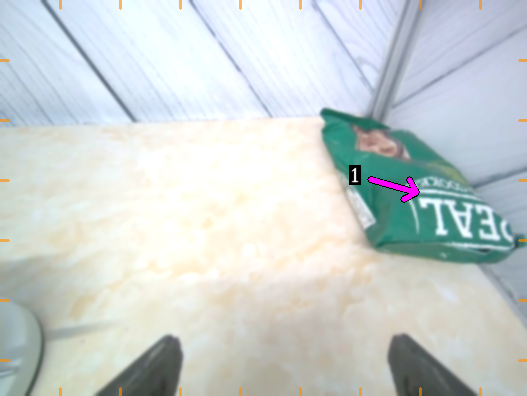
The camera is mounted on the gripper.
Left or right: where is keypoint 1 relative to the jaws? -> right
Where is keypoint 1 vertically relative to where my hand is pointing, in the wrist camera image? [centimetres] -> up: 0.8
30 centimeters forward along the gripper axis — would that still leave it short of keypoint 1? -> No.
